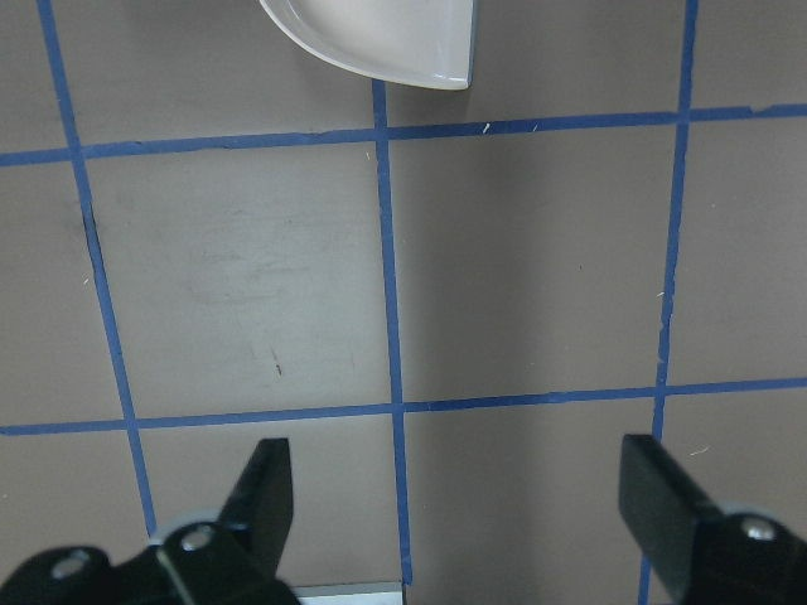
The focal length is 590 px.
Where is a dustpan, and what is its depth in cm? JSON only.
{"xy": [416, 43], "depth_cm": 44.0}
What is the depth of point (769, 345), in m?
0.524
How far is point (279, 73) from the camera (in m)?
0.447
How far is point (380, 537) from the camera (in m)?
0.571
